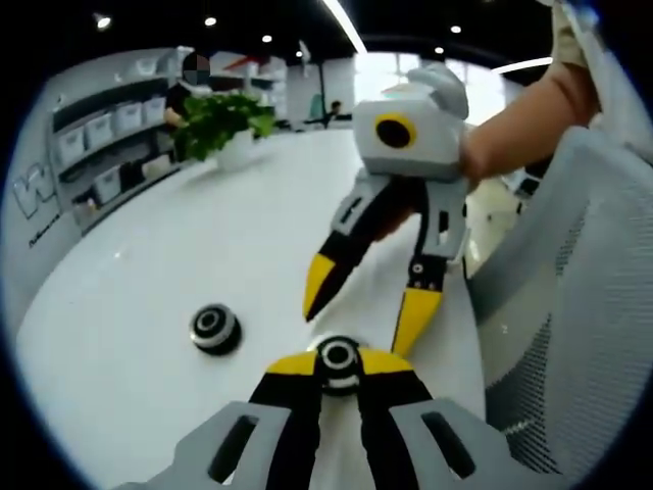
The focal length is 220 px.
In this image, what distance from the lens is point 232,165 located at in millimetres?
622

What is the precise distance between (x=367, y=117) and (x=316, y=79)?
5234 mm

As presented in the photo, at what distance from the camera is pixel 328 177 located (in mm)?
453

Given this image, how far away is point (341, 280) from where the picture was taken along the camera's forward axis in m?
0.16

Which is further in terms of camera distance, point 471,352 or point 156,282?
point 156,282

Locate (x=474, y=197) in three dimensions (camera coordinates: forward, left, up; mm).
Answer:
(2227, -1736, 661)

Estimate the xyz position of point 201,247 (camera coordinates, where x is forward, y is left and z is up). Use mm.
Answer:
(263, 186, 5)

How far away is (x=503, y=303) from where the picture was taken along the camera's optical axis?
15.1 cm

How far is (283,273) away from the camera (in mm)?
212

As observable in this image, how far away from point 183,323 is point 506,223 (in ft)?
8.23

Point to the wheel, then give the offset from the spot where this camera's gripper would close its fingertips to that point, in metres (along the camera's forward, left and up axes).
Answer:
(339, 361), offset (0.001, 0.001, -0.007)

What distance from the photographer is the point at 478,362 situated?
0.383 feet

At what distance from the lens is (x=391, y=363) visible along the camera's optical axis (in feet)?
0.28

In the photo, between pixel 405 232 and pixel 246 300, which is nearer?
pixel 246 300

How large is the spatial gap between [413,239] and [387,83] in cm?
505.8

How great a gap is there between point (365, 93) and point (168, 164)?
4126 millimetres

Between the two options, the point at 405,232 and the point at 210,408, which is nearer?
the point at 210,408

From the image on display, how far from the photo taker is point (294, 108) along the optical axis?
4.23 m
